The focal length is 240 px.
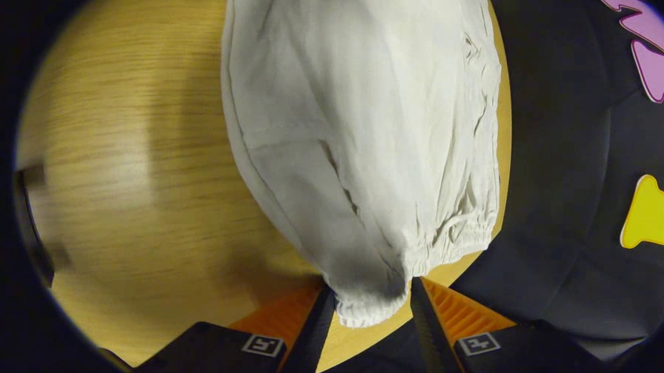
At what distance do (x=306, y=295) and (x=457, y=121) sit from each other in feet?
0.600

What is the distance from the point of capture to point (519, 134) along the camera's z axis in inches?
15.52

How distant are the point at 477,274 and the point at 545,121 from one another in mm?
433

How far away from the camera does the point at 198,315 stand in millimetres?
87

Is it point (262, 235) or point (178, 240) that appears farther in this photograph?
point (262, 235)

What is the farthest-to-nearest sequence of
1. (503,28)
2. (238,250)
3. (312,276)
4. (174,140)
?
1. (503,28)
2. (312,276)
3. (238,250)
4. (174,140)

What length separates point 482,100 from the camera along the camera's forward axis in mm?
233

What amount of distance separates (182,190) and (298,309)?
0.077m

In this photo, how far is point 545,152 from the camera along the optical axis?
1.107 feet

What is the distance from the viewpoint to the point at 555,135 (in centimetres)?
30.7

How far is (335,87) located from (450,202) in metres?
0.141

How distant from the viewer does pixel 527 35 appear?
0.943ft

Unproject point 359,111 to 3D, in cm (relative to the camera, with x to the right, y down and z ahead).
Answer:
(1.3, -4.3, 11.2)

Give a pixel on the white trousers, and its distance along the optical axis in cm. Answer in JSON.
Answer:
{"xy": [362, 97], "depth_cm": 11.2}

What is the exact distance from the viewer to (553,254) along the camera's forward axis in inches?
12.84

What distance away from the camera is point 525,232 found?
0.398 m

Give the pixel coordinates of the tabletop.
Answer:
(139,200)

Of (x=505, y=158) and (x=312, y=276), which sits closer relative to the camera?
(x=312, y=276)

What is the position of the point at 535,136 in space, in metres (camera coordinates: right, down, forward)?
(0.429, -0.118, 0.356)
